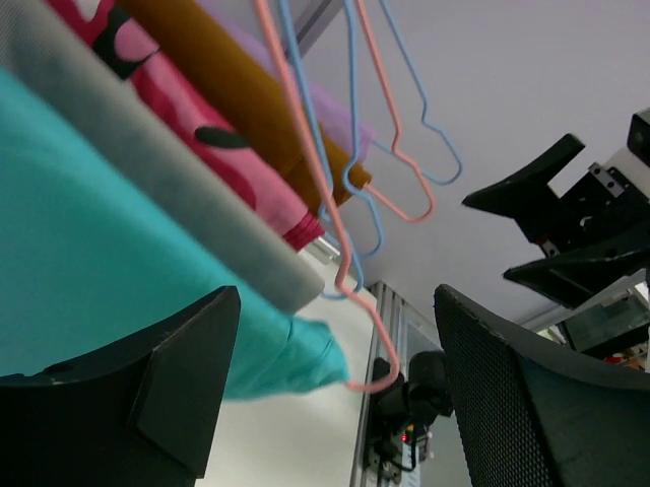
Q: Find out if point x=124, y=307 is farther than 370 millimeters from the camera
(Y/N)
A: N
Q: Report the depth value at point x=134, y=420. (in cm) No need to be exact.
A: Looks like 7 centimeters.
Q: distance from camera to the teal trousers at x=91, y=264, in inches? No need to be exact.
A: Its depth is about 7 inches.
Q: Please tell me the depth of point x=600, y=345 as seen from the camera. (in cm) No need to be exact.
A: About 410 centimeters.
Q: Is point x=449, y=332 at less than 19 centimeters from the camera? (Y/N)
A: Y
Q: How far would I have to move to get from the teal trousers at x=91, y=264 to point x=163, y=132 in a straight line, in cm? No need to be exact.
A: Close to 8 centimeters.
